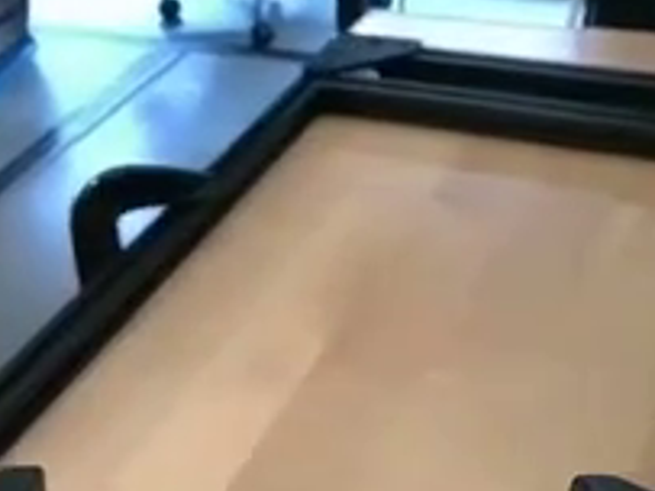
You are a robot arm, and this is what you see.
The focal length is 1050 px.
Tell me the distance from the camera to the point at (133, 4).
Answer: It's 333.4cm away.
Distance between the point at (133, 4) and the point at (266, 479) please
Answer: ~309.6cm
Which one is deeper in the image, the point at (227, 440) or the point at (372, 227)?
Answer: The point at (372, 227) is farther.
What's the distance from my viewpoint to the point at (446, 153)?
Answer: I'd estimate 63.9cm.
